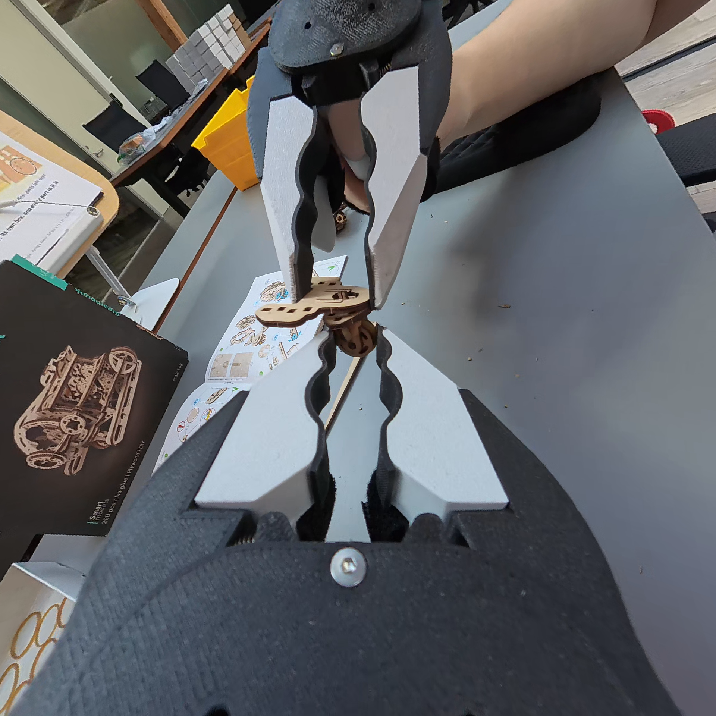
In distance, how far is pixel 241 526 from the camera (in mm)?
61

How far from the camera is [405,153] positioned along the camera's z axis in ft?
0.41

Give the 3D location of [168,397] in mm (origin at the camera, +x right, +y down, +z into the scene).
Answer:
(-216, 45, 343)

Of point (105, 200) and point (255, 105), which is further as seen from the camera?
point (105, 200)

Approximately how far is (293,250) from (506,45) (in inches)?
9.08

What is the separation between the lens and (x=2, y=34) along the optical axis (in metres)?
3.15

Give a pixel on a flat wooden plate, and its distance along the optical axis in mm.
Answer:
(294,313), 127 mm

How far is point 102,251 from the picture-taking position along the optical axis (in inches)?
173.96

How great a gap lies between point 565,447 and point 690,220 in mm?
159

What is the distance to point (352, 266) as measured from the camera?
311 millimetres

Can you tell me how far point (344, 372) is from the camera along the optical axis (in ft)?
0.80

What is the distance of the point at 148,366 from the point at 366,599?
36.3 centimetres

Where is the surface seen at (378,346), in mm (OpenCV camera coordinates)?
(9, -5, 124)

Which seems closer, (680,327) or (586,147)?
(680,327)

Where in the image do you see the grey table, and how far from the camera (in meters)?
(542,348), 0.182 meters

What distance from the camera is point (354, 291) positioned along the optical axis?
0.14 meters

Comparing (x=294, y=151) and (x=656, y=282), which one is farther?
(x=656, y=282)

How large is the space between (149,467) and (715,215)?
0.85 metres

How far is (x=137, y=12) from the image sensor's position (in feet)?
13.96
